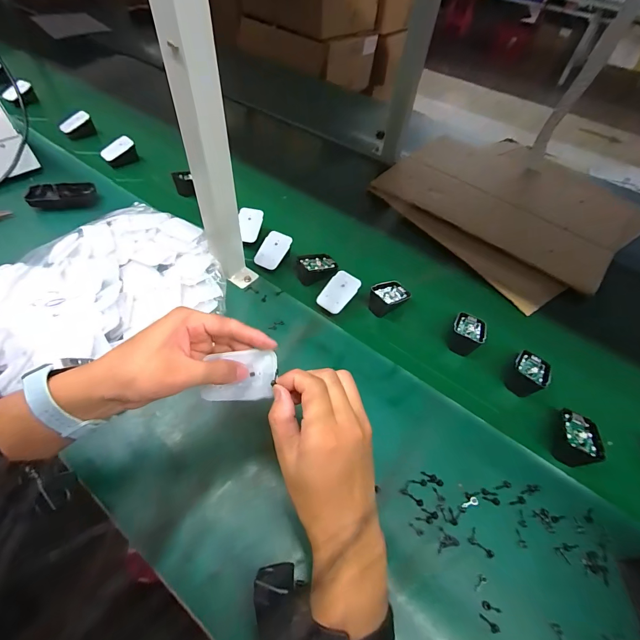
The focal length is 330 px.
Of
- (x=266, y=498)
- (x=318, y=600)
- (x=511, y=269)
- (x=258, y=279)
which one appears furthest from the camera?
(x=511, y=269)

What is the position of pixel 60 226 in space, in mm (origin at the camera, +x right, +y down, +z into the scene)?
(-480, -172, 614)

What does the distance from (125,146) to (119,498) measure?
746 mm

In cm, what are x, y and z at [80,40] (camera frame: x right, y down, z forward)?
(-96.1, -112.0, 133.3)

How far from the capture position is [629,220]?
28.71 inches

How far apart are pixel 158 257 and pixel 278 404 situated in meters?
0.393

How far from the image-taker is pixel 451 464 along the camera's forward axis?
394 mm

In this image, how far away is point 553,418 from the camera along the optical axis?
44.9 cm

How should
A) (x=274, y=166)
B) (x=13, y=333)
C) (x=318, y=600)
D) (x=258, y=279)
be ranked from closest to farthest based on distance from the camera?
(x=318, y=600) < (x=13, y=333) < (x=258, y=279) < (x=274, y=166)

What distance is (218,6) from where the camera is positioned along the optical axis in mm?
1587

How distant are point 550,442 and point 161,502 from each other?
47.8cm

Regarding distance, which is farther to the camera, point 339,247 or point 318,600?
point 339,247

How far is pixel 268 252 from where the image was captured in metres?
0.563

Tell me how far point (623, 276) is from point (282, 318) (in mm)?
680

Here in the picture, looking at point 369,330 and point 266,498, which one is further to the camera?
point 369,330

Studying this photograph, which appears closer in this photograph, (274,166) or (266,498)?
(266,498)

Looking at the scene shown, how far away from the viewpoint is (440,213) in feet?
2.290

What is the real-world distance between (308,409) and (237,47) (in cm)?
200.4

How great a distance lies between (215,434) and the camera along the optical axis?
1.335 feet

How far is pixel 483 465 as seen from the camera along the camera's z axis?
0.397 meters

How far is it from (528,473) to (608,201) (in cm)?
71.4

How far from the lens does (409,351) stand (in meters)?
0.513

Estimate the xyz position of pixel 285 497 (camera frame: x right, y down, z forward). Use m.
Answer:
(-0.038, 0.194, 0.363)
